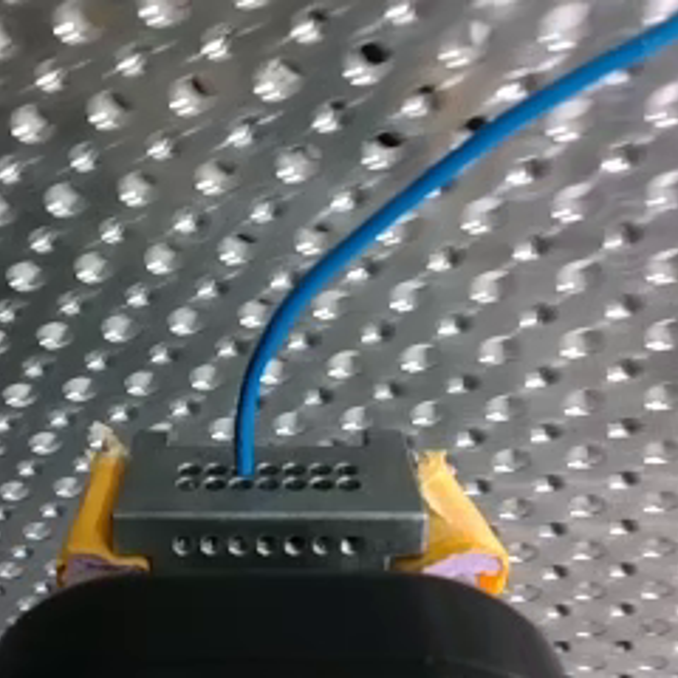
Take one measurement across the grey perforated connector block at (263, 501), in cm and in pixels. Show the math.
Physical size ~ 4.0 cm
Edges: (117, 501), (422, 501)
Apparent size = 422 - 117 = 305 px
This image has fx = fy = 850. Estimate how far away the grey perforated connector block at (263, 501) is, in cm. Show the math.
Distance from the camera = focal length * physical size / apparent size = 850 * 4.0 / 305 = 11.1 cm
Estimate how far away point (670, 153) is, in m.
0.184
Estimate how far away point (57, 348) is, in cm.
24.4
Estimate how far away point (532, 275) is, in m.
0.207
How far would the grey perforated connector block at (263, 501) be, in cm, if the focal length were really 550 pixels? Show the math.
Distance from the camera = focal length * physical size / apparent size = 550 * 4.0 / 305 = 7.2 cm
